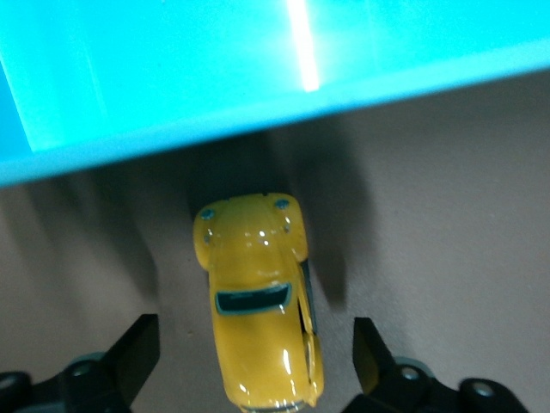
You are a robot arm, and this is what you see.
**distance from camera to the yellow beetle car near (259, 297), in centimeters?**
12.9 centimeters

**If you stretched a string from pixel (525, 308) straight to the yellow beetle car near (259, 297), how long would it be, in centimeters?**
13.2 centimeters

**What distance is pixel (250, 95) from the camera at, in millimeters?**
145 millimeters

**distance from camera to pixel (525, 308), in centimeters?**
16.0 centimeters

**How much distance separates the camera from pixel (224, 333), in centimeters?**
13.1 centimeters

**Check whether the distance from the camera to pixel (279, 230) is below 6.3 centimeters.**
nope

